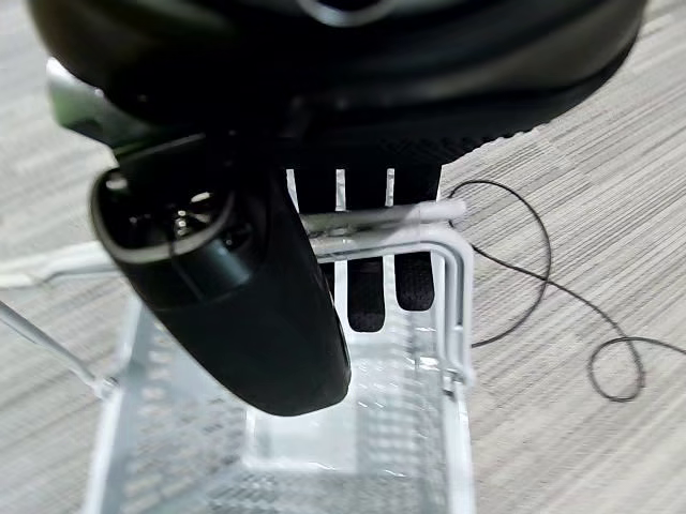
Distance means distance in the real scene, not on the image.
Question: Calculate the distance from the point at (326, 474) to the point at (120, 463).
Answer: 23.8 cm

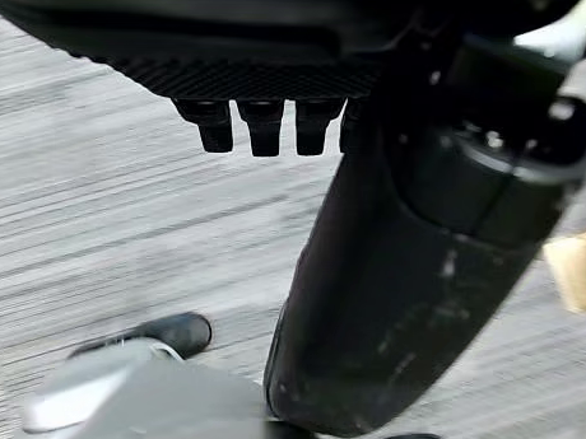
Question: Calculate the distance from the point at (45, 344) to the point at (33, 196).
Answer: 22.8 cm

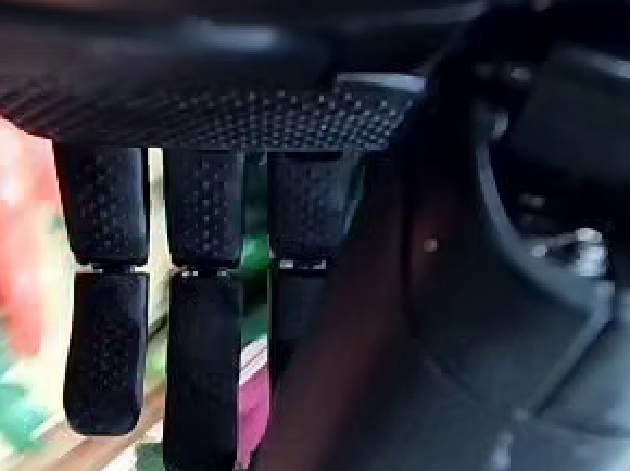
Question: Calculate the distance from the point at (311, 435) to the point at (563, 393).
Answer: 2.5 cm

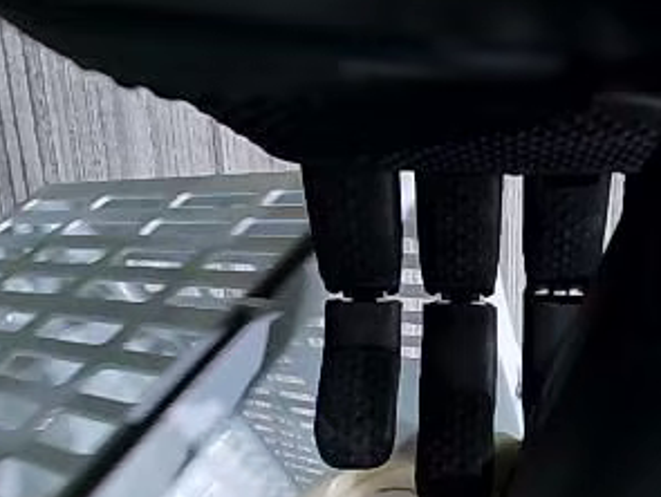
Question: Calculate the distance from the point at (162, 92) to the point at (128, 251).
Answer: 19.2 cm

